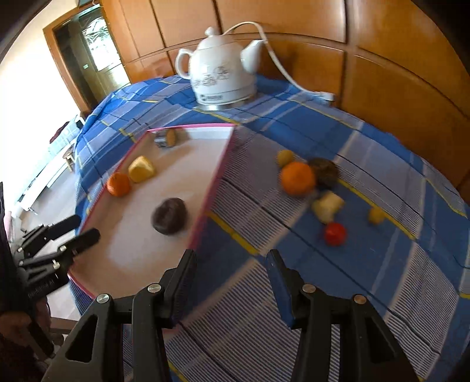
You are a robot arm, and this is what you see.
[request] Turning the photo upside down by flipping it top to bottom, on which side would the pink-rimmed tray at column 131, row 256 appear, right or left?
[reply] Left.
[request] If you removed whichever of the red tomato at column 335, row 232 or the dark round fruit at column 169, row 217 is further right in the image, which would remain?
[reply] The dark round fruit.
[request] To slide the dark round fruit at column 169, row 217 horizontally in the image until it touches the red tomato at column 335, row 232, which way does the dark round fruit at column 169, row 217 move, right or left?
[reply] Right.
